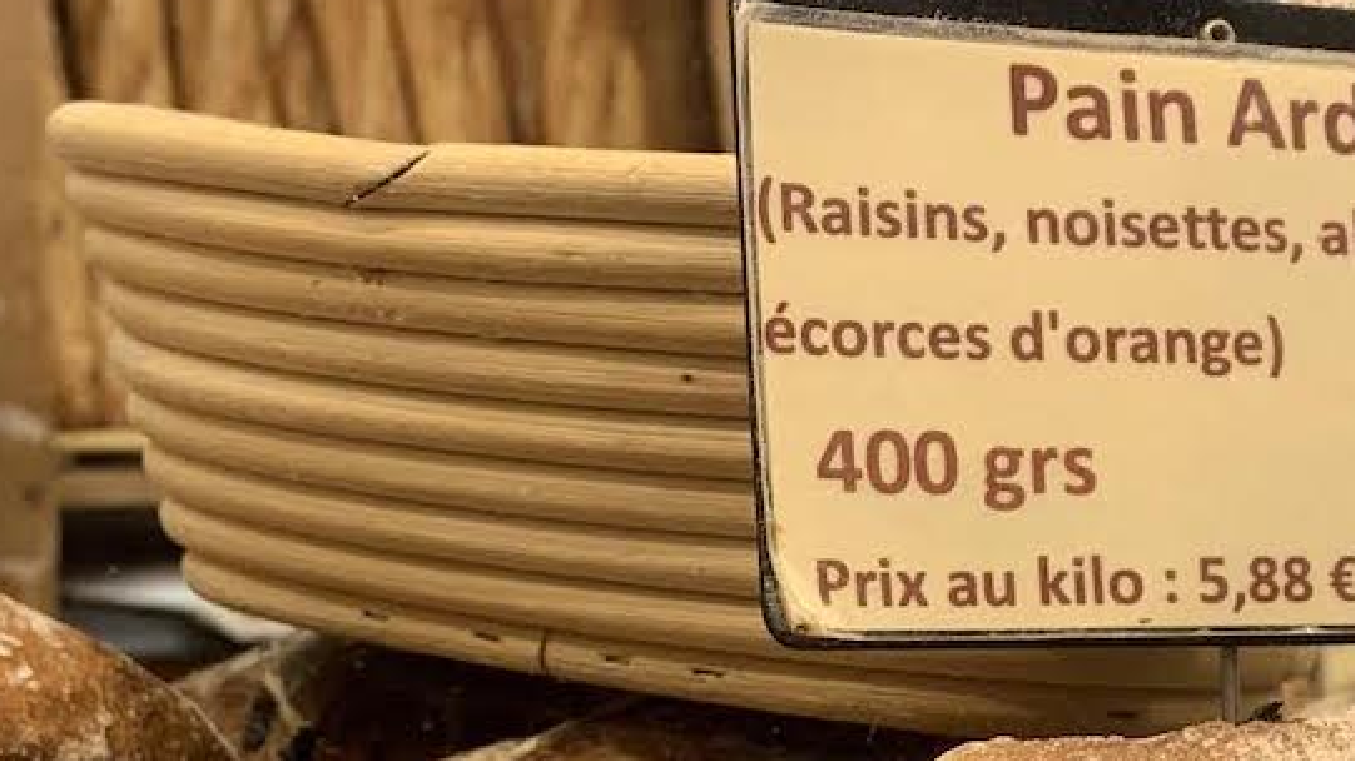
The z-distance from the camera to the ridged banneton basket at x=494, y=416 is 46 cm.
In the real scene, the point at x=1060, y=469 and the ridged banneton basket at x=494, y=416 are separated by 9 cm, point to point.
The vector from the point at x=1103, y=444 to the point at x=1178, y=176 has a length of 4 cm.
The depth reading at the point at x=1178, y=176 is 43 cm.
